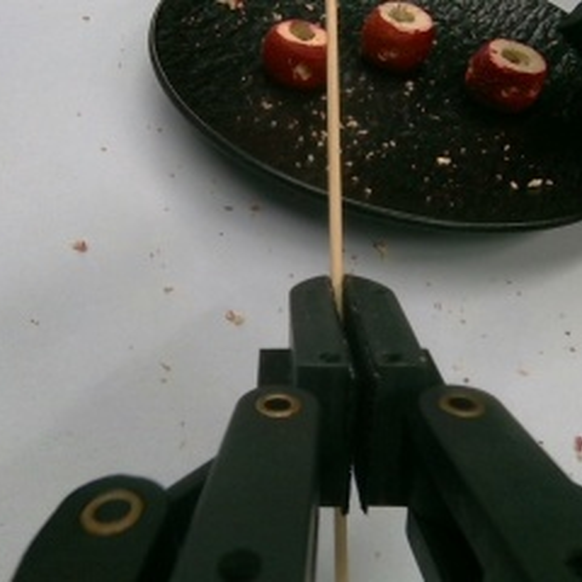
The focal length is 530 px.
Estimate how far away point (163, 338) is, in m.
0.148
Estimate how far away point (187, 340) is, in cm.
14.8
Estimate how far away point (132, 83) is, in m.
0.220
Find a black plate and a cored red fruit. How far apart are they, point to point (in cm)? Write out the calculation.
Black plate: pixel (461, 166), depth ~ 19.4 cm
Cored red fruit: pixel (508, 69), depth ~ 20.7 cm
Offset across the image ~ 4.8 cm
Depth offset = 20.7 - 19.4 = 1.3 cm
Straight-line distance = sqrt(offset across the image**2 + depth offset**2) = sqrt(4.8**2 + 1.3**2) = 5.0 cm
